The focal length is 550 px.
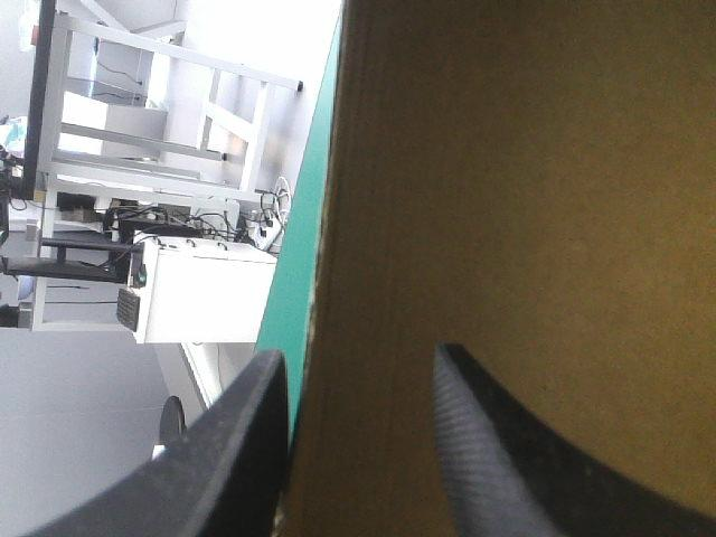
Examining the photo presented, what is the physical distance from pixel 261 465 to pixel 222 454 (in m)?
0.019

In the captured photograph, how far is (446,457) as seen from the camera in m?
0.105

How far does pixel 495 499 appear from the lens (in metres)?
0.075

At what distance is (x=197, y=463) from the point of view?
75mm

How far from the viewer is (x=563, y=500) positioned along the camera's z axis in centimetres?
6.4

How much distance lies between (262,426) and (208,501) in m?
0.028

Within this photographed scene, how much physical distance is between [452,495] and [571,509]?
0.146 feet

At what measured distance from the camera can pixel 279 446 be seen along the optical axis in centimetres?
10.8

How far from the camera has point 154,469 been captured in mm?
74

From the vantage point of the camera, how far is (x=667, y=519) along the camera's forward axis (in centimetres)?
5.9

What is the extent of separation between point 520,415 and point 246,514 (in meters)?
0.045

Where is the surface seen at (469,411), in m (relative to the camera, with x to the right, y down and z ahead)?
(0.019, 0.028, 0.090)

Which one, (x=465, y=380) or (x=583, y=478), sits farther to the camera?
(x=465, y=380)

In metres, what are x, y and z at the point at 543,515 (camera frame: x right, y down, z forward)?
(0.021, 0.030, 0.061)

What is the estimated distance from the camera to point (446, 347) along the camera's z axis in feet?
0.372
